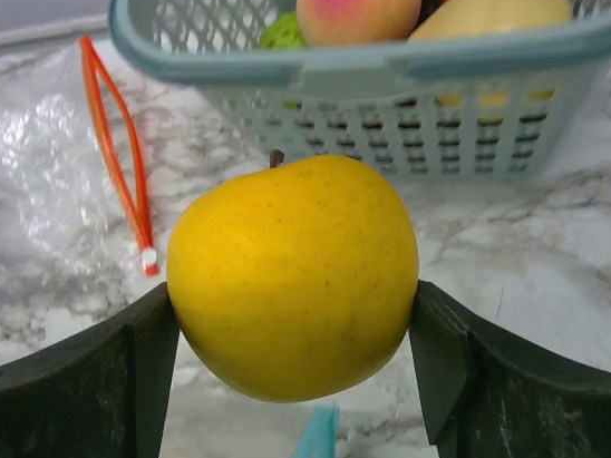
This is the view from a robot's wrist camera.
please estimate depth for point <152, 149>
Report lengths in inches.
17.6 inches

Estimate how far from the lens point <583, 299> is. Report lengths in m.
0.281 metres

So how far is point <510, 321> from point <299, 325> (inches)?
9.1 inches

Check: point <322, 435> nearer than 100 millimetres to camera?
No

